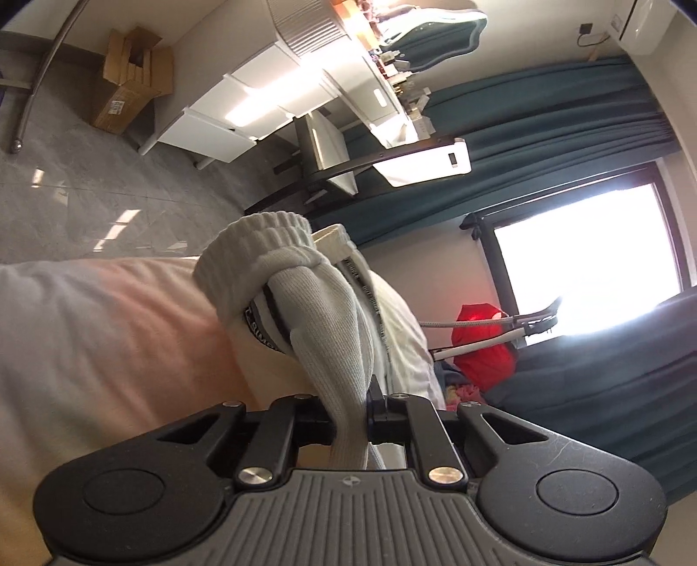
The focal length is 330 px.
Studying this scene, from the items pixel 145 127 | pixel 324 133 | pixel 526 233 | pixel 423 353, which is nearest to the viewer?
pixel 423 353

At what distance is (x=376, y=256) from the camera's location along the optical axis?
1.962 meters

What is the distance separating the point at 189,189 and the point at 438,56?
1.285 meters

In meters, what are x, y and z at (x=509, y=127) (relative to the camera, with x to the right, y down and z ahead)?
(0.900, -0.995, 1.518)

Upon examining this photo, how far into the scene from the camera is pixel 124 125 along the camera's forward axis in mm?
759

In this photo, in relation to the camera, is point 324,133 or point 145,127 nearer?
point 145,127

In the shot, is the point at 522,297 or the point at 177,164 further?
the point at 522,297

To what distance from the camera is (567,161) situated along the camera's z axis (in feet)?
4.730

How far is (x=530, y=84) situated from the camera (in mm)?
1424

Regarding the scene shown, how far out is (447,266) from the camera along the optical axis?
1816 millimetres

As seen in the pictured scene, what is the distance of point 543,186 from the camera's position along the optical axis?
1.505 meters

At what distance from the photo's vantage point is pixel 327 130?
4.505 ft

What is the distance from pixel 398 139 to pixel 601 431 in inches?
77.84

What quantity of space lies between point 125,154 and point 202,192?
1.242 ft

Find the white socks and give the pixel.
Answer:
(314,305)

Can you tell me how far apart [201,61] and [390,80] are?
2.787 feet

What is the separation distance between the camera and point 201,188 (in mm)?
1145

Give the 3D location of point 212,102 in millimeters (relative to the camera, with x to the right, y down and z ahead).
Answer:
(-418, -588, 762)
